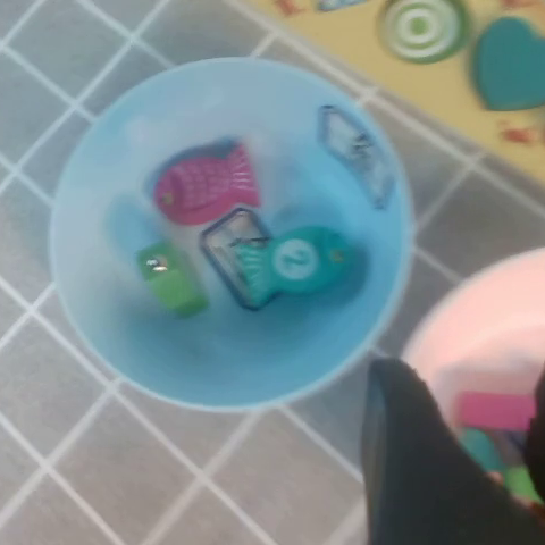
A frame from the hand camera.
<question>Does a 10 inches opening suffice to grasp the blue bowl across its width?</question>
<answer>Yep</answer>
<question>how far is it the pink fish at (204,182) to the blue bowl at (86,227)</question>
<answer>~1.9 inches</answer>
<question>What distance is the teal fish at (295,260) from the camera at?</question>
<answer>~9.8 inches</answer>
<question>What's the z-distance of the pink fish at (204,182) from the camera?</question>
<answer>~10.5 inches</answer>
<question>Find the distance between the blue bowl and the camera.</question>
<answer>~10.0 inches</answer>
